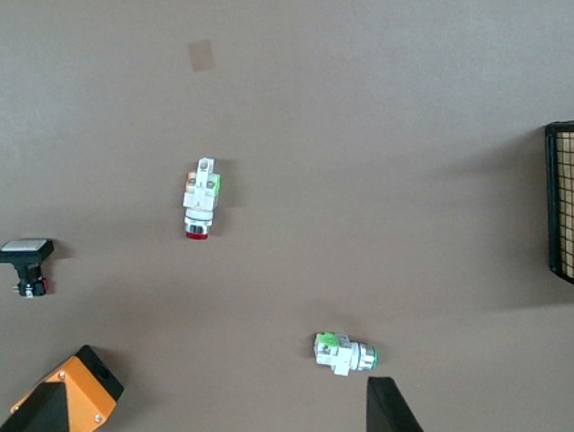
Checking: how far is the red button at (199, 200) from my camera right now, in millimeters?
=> 501
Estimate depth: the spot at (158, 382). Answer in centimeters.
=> 57
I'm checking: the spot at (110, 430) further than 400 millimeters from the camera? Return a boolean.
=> True
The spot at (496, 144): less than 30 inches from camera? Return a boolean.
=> True
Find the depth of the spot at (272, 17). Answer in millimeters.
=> 501
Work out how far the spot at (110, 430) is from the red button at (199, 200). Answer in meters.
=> 0.30
